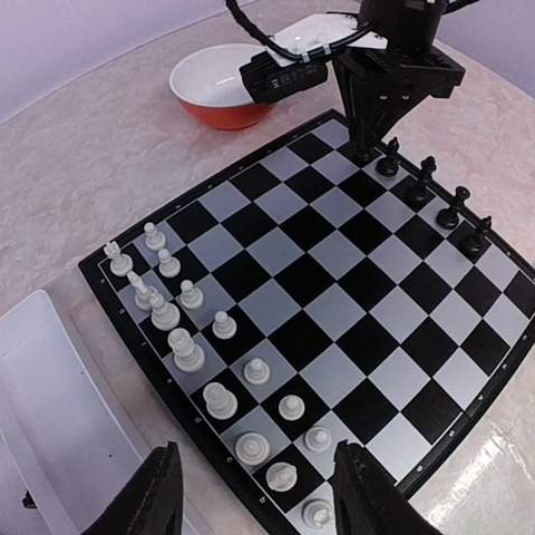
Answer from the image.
the red bowl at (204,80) vertical displacement from gripper boresight, wrist camera - up 3.8 in
approach-axis distance from the jaw tips to the board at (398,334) - 5.6 in
the red bowl distance along gripper axis - 14.4 in
the red bowl offset from gripper (L/R) - left 1.9 in
